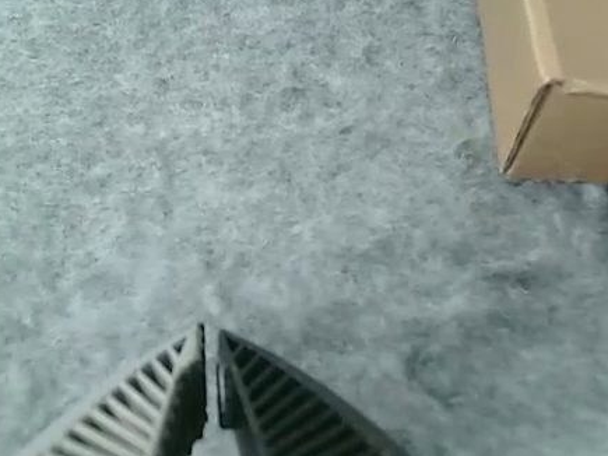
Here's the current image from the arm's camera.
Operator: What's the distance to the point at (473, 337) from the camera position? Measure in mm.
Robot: 155 millimeters
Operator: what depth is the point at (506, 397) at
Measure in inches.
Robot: 5.9 inches
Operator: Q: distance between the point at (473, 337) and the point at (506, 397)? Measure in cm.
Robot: 1.6 centimeters
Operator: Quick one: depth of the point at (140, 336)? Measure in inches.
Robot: 6.2 inches
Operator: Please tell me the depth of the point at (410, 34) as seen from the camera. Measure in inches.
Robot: 7.6 inches
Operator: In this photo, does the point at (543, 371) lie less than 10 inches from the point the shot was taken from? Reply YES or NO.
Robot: YES
